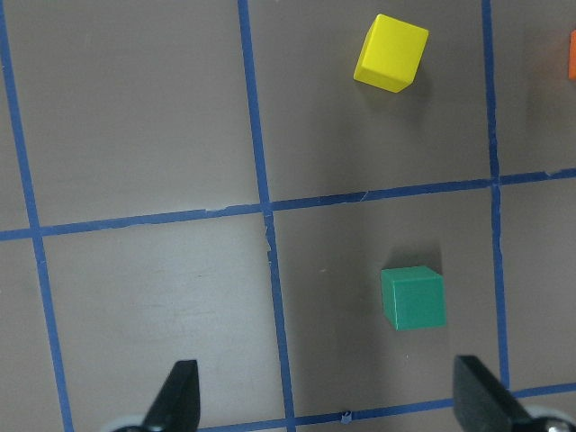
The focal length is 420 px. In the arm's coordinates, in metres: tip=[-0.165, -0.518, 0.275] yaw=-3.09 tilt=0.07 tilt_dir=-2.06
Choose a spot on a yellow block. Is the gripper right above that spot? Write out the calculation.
Yellow block: at (394, 44)
Where the gripper would land: (295, 257)
Gap right in the image ~ 0.090 m
Gap up in the image ~ 0.200 m
Image right, in the arm's axes = (cos(yaw), sin(yaw)) = (cos(-3.09), sin(-3.09)) = (-0.999, -0.052)
Image up, in the arm's axes = (-sin(yaw), cos(yaw)) = (0.052, -0.999)
Move = gap right * image right + gap up * image up = 0.090 * (-0.999, -0.052) + 0.200 * (0.052, -0.999) = (-0.080, -0.204) m
New position = tip + move = (-0.165, -0.518) + (-0.080, -0.204) = (-0.245, -0.722) m
Length of the move = sqrt((-0.080)**2 + (-0.204)**2) = 0.219 m
Lined up (within 0.02 m)? 0.219 >= 0.02, so no
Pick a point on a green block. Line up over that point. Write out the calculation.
Green block: at (412, 290)
Where the gripper would land: (295, 257)
Gap right in the image ~ 0.109 m
Gap up in the image ~ -0.026 m
Image right, in the arm's axes = (cos(yaw), sin(yaw)) = (cos(-3.09), sin(-3.09)) = (-0.999, -0.052)
Image up, in the arm's axes = (-sin(yaw), cos(yaw)) = (0.052, -0.999)
Move = gap right * image right + gap up * image up = 0.109 * (-0.999, -0.052) + (-0.026) * (0.052, -0.999) = (-0.110, 0.020) m
New position = tip + move = (-0.165, -0.518) + (-0.110, 0.020) = (-0.275, -0.498) m
Length of the move = sqrt((-0.110)**2 + 0.020**2) = 0.112 m
Already lined up (within 0.02 m)? 0.112 >= 0.02, so no
